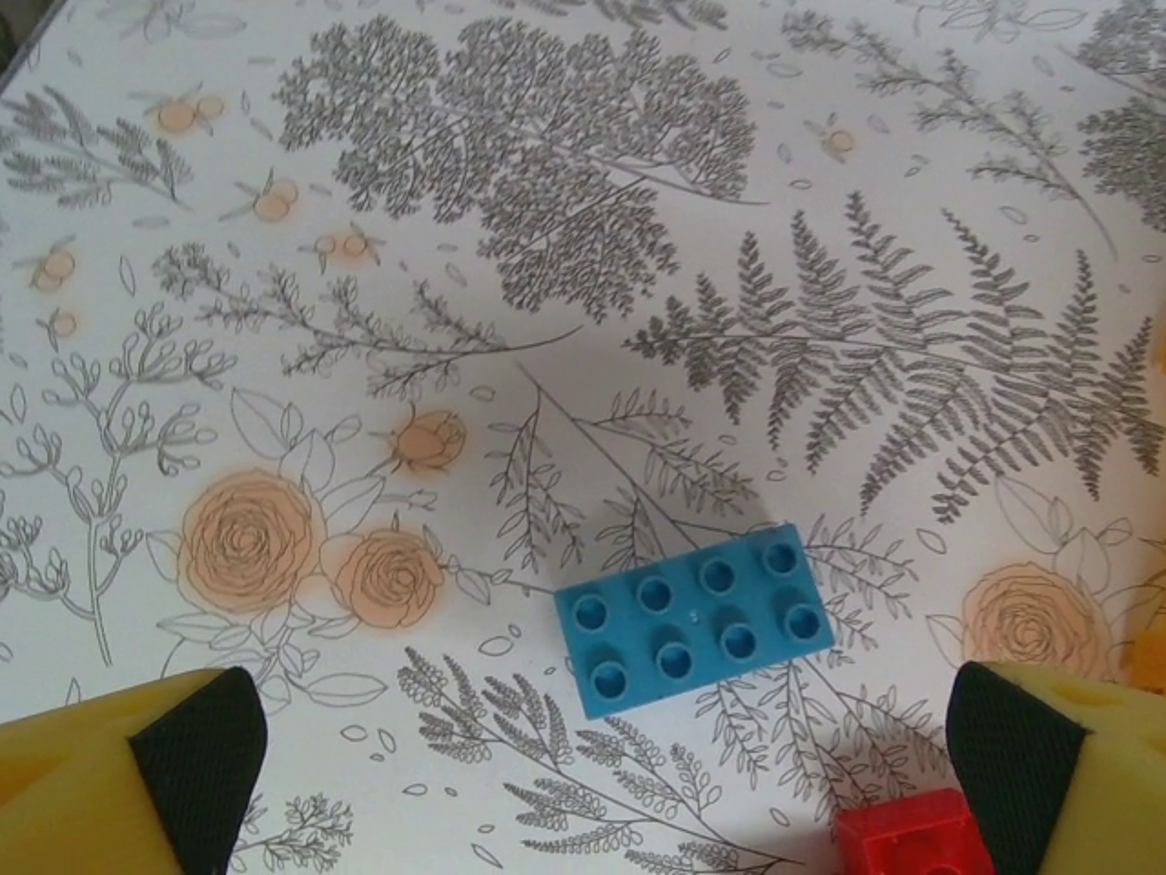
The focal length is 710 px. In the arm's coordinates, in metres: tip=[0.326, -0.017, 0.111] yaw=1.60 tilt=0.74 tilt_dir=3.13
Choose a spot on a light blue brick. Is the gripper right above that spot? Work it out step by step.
Light blue brick: at (693, 620)
Going straight down, the gripper lands at: (587, 676)
Error right in the picture ≈ 0.025 m
Error up in the picture ≈ 0.012 m
Picture right, in the arm's axes = (cos(yaw), sin(yaw)) = (cos(1.60), sin(1.60)) = (-0.029, 1.000)
Picture up, in the arm's axes = (-sin(yaw), cos(yaw)) = (-1.000, -0.029)
Move = error right × picture right + error up × picture up = 0.025 × (-0.029, 1.000) + 0.012 × (-1.000, -0.029) = (-0.013, 0.025) m
Target = tip + move = (0.326, -0.017) + (-0.013, 0.025) = (0.313, 0.008) m
Distance to move = √((-0.013)² + 0.025²) = 0.028 m
Lined up (within 0.02 m)? 0.028 ≥ 0.02, so no
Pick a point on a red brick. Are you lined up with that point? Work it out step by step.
Red brick: at (911, 839)
Going straight down, the gripper lands at: (587, 676)
Error right in the picture ≈ 0.074 m
Error up in the picture ≈ -0.037 m
Picture right, in the arm's axes = (cos(yaw), sin(yaw)) = (cos(1.60), sin(1.60)) = (-0.029, 1.000)
Picture up, in the arm's axes = (-sin(yaw), cos(yaw)) = (-1.000, -0.029)
Move = error right × picture right + error up × picture up = 0.074 × (-0.029, 1.000) + (-0.037) × (-1.000, -0.029) = (0.035, 0.075) m
Target = tip + move = (0.326, -0.017) + (0.035, 0.075) = (0.361, 0.058) m
Distance to move = √(0.035² + 0.075²) = 0.083 m
Lined up (within 0.02 m)? 0.083 ≥ 0.02, so no
